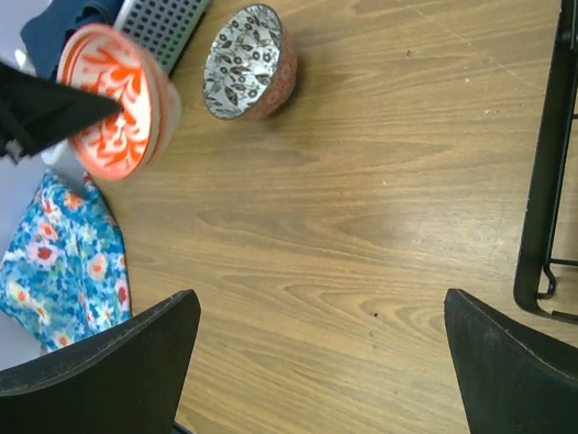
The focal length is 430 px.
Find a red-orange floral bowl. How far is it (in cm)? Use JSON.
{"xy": [100, 62], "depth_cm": 32.6}
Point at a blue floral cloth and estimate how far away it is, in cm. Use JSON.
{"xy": [59, 279], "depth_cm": 66.9}
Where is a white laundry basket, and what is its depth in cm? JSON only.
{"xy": [162, 10], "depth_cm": 52.6}
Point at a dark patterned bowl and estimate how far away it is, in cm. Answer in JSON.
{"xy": [252, 59], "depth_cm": 47.2}
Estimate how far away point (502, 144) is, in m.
0.312
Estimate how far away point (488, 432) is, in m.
0.107
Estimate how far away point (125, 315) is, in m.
0.598
